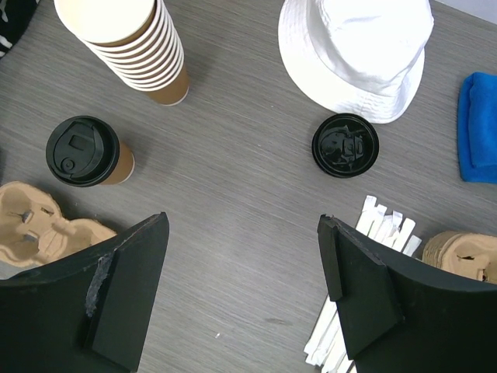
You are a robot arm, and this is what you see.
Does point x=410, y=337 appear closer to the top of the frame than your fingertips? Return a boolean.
False.
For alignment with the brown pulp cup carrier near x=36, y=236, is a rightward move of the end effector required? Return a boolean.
False
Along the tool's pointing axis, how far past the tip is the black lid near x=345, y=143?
~9.6 inches.
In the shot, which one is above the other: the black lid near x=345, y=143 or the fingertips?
The black lid near x=345, y=143.
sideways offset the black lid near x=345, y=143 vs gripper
5.5 inches right.
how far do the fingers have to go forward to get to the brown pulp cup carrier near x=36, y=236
~5.8 inches.
